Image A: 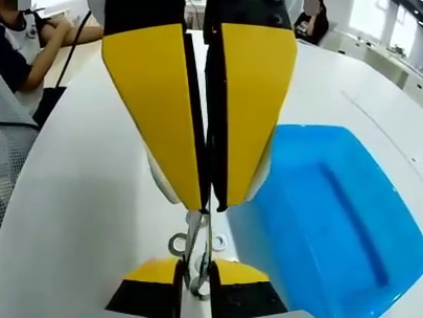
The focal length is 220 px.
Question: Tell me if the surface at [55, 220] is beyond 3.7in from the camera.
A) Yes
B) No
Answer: A

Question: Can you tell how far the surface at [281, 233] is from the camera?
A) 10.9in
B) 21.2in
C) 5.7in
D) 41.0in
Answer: C

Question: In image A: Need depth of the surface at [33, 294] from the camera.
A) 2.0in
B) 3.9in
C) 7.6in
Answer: B

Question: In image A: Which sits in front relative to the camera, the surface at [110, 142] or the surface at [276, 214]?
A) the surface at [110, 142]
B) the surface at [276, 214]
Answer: B

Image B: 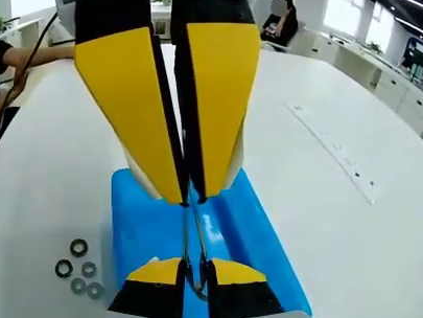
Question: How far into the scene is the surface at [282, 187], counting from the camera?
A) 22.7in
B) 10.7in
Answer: B

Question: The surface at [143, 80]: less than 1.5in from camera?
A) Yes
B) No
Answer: B

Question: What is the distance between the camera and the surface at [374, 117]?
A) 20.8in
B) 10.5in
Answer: A

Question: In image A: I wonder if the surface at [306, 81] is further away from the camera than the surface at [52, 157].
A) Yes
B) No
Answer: A

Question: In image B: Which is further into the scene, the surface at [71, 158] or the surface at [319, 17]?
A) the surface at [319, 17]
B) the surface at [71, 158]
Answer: A

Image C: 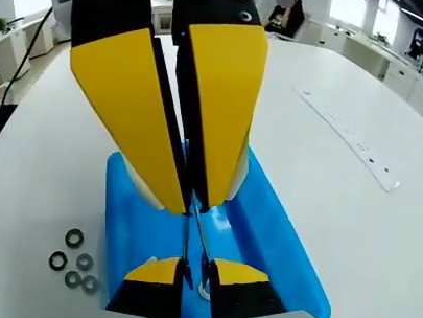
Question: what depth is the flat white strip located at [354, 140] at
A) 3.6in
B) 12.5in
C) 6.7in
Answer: B

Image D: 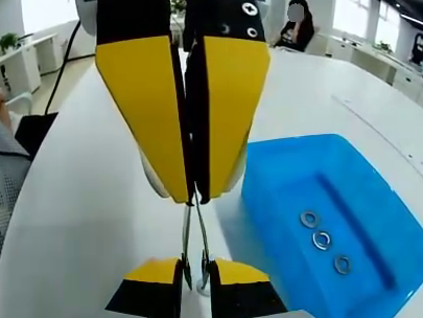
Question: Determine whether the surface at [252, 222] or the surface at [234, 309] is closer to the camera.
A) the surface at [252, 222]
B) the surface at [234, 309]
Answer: B

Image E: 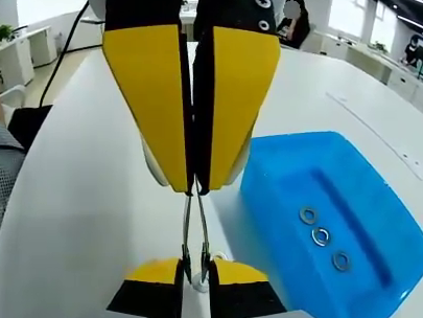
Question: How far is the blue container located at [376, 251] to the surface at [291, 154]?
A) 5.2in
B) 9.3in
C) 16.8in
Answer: A

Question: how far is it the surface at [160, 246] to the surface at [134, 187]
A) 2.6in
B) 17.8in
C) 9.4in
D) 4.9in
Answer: A

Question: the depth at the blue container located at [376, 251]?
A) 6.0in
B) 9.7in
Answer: A

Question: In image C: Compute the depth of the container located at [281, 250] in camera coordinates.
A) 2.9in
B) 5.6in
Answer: B

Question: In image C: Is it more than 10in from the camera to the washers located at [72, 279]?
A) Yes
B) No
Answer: B

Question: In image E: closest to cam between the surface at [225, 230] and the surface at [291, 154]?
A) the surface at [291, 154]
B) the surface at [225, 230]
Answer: B

